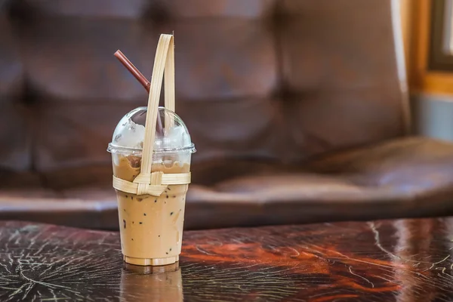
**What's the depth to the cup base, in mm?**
1117 millimetres

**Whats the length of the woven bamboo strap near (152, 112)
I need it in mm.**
175 millimetres

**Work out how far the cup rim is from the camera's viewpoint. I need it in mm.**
1074 millimetres

